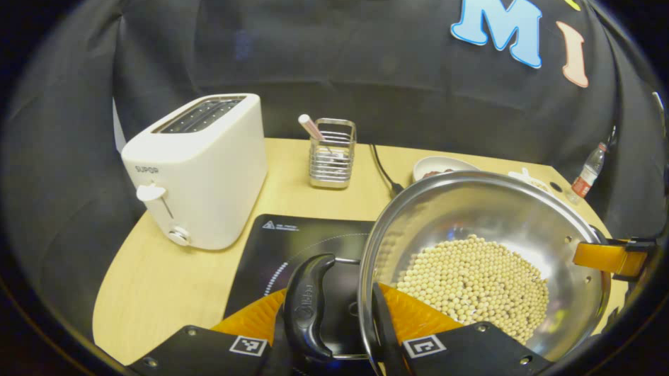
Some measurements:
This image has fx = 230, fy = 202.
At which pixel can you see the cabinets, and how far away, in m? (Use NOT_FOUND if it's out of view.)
NOT_FOUND
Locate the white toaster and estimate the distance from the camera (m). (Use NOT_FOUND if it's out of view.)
column 200, row 167, 0.194 m
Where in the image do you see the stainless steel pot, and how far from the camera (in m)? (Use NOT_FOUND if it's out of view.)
column 487, row 248, 0.214 m
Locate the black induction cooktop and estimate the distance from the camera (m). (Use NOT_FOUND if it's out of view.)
column 289, row 252, 0.235 m
